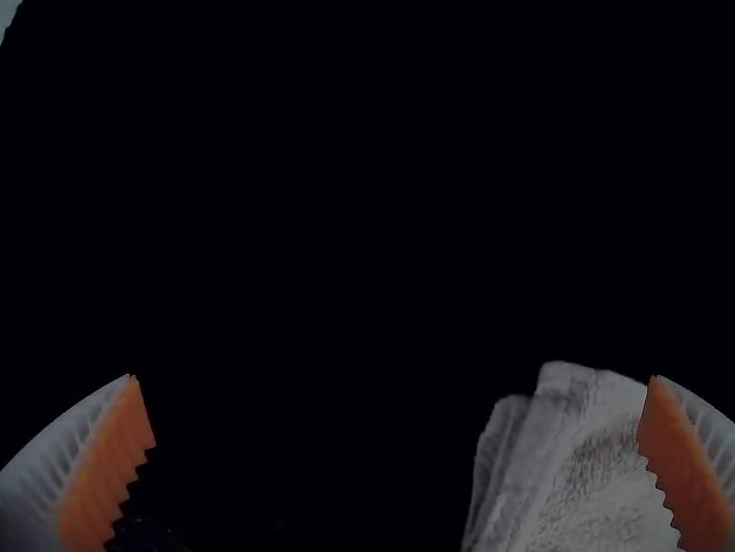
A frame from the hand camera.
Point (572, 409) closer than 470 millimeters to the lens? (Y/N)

Y

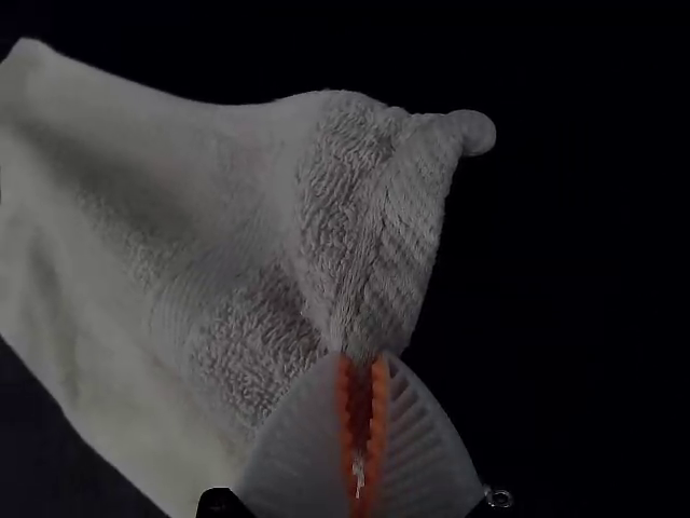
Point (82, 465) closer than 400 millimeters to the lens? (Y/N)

Y

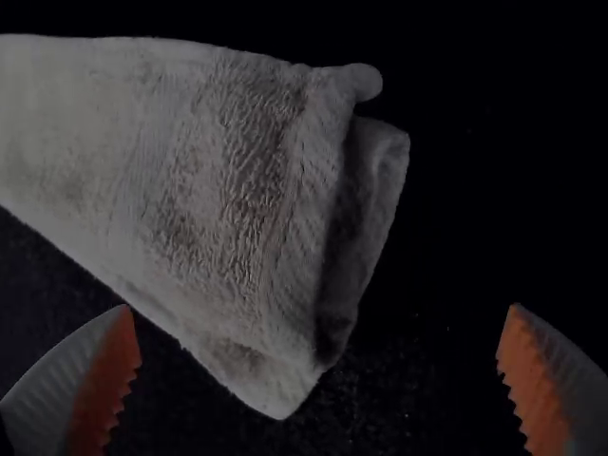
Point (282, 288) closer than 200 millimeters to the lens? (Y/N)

Y

